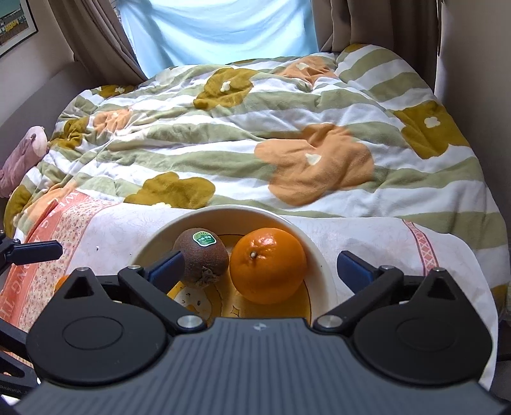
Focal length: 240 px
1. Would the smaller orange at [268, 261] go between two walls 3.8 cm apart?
No.
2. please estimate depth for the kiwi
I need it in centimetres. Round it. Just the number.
18
